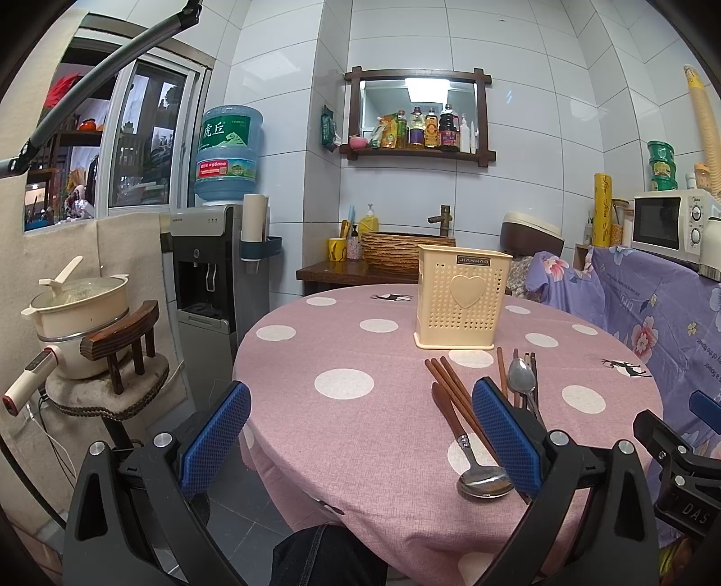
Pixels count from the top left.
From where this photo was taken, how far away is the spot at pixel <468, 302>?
39 centimeters or so.

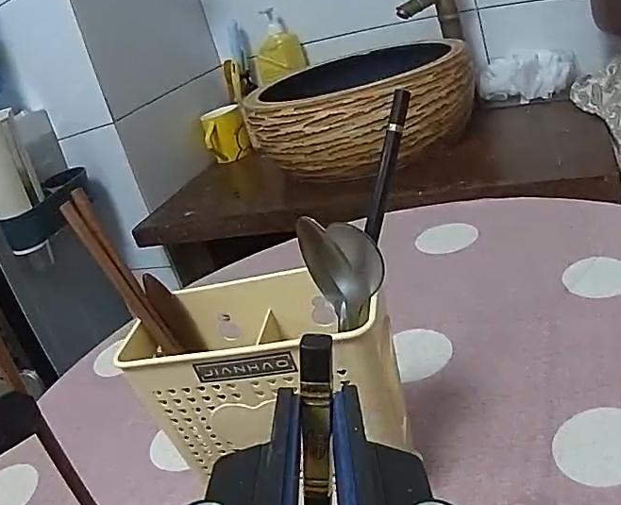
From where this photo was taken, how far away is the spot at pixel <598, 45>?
98 centimeters or so.

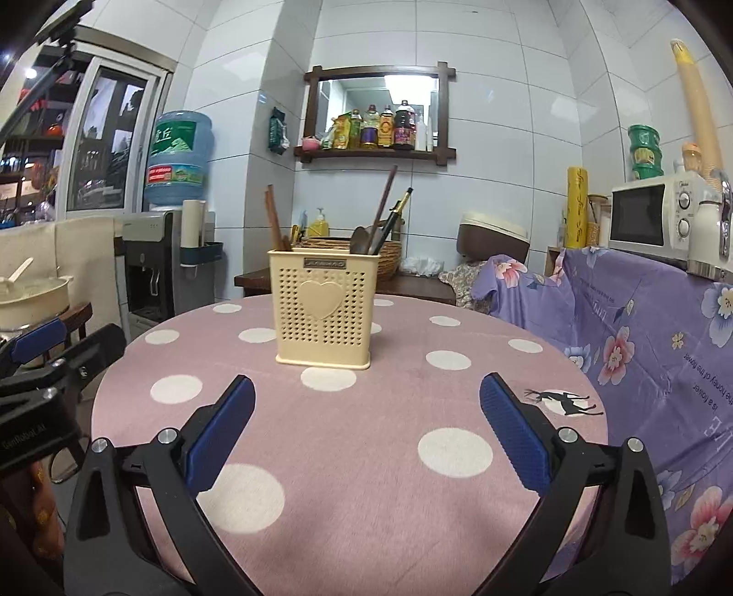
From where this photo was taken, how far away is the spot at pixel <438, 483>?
18 centimeters or so.

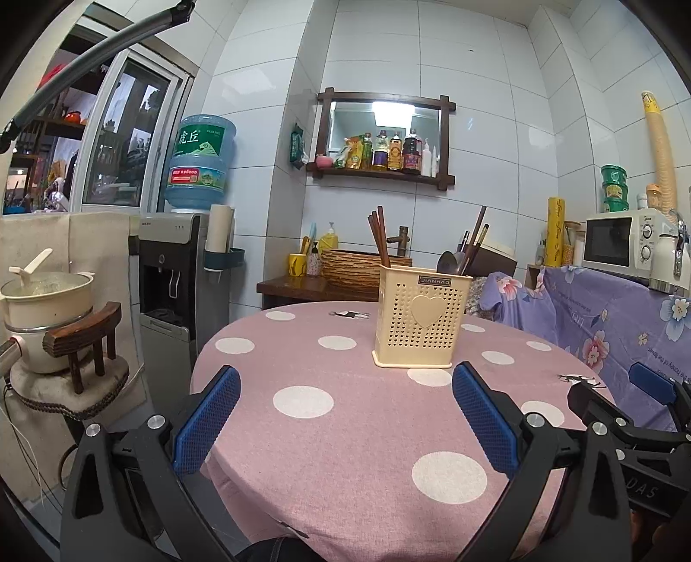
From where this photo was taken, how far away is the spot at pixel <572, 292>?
79 centimeters or so.

